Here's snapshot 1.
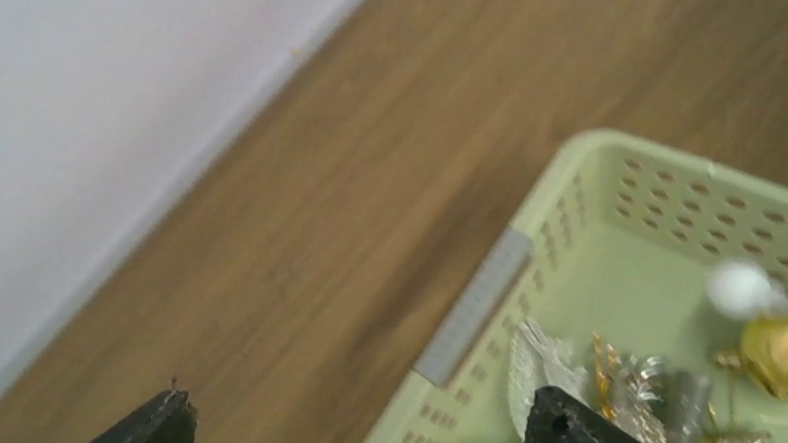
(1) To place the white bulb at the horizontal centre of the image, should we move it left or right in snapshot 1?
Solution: left
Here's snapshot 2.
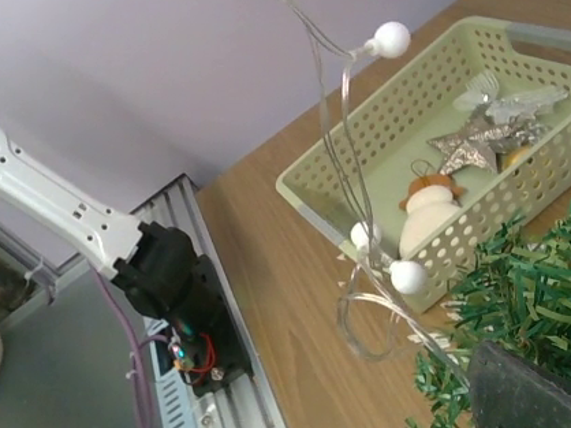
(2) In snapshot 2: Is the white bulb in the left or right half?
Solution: right
